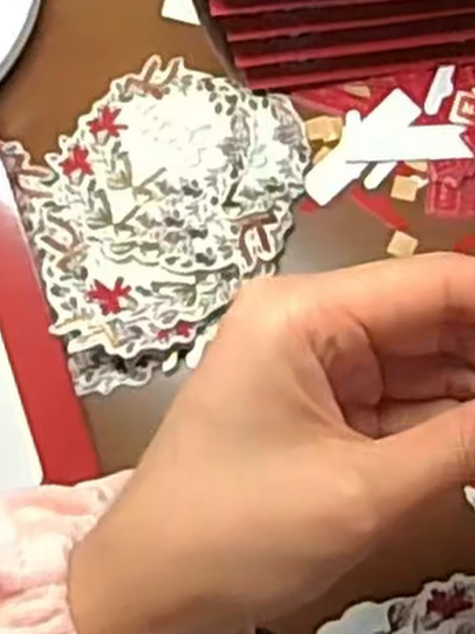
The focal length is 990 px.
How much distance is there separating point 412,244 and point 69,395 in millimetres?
149

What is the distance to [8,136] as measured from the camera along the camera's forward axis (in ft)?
1.412

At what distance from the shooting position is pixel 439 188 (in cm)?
40.9

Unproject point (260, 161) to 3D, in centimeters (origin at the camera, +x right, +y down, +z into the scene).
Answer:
(1.0, -6.5, 40.8)

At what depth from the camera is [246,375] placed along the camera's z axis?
0.725 feet

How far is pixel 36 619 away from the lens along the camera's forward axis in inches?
8.87

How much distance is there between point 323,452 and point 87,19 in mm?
293

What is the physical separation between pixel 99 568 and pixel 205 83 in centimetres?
25.1

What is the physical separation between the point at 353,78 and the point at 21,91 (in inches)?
5.71

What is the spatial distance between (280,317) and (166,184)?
19.2cm

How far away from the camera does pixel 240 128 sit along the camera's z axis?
1.360 feet

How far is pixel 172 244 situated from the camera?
39.4 centimetres

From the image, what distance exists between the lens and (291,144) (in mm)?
413

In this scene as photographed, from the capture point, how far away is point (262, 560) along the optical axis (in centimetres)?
21.4

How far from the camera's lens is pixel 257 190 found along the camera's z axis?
403mm

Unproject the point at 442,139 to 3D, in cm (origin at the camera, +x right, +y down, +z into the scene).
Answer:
(8.6, -7.5, 40.9)

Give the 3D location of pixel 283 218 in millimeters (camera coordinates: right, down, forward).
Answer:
(19, -40, 402)

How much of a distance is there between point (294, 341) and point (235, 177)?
0.194 m
